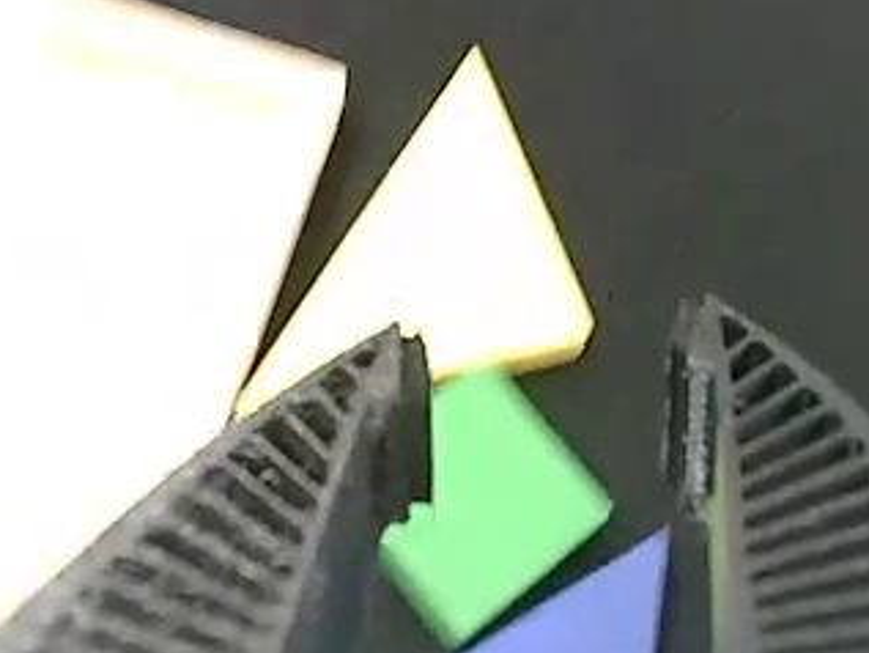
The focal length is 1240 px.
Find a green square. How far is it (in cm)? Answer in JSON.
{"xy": [497, 503], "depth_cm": 21.8}
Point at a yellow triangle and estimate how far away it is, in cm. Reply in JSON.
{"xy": [437, 240], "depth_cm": 24.7}
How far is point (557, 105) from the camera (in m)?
0.28
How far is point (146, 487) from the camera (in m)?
0.21
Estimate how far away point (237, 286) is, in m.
0.23
